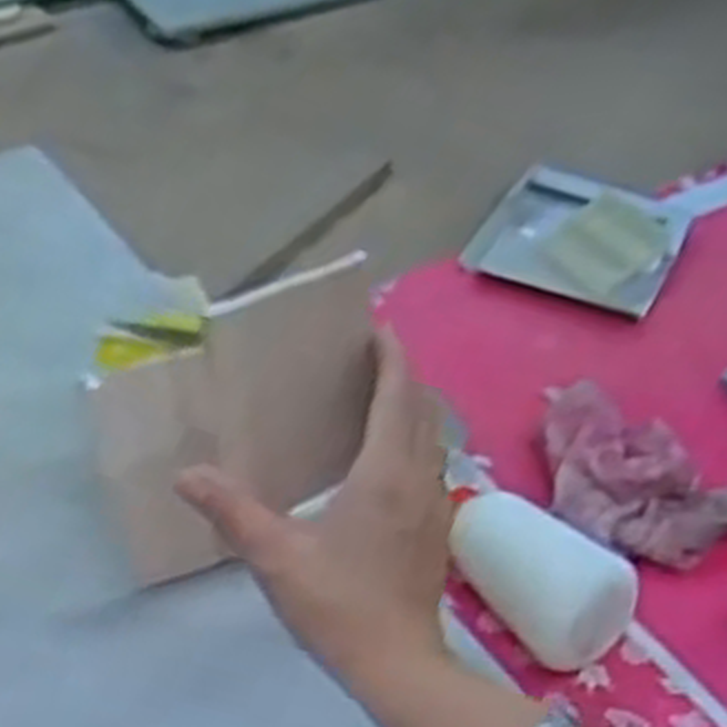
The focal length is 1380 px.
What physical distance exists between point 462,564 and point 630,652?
10.1 centimetres

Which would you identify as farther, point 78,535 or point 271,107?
point 271,107

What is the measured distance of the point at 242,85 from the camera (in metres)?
1.135

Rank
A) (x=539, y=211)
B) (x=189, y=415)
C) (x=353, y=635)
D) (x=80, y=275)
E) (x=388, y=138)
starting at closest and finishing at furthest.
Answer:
(x=353, y=635) → (x=189, y=415) → (x=80, y=275) → (x=539, y=211) → (x=388, y=138)

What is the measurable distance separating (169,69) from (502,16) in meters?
0.312

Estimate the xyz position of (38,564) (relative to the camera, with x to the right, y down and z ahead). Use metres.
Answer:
(-0.166, 0.103, 0.718)

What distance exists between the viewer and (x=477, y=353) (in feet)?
2.977

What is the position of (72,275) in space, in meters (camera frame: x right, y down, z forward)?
(-0.182, -0.055, 0.882)

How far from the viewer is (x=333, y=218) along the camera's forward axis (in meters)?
1.028

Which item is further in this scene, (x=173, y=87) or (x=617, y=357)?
(x=173, y=87)

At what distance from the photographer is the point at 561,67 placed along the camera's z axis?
1255mm

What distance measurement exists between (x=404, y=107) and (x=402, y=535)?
0.661m

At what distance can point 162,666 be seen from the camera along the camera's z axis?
2.220 feet

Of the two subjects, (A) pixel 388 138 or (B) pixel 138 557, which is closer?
(B) pixel 138 557

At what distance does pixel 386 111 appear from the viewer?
1153 mm

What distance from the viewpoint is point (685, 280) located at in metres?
0.962

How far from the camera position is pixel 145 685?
667mm

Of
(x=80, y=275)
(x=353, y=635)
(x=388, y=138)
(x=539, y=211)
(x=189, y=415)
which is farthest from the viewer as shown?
(x=388, y=138)

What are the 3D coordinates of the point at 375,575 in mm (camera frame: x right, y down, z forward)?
(5, 87, 565)

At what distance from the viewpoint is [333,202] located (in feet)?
3.390

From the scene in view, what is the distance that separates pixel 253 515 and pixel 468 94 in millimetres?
720

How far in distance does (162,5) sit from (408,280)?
53.3cm

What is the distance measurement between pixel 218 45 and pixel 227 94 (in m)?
0.087
